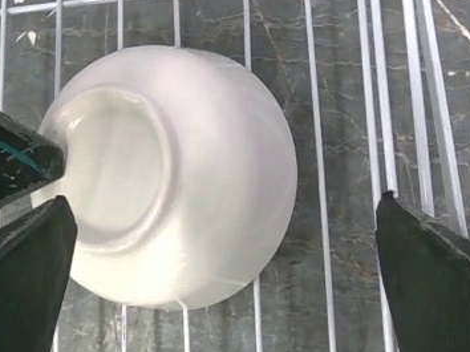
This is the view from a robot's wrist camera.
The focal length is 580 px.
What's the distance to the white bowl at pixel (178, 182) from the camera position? 19.3 centimetres.
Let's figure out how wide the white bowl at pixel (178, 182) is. 8.3 centimetres.
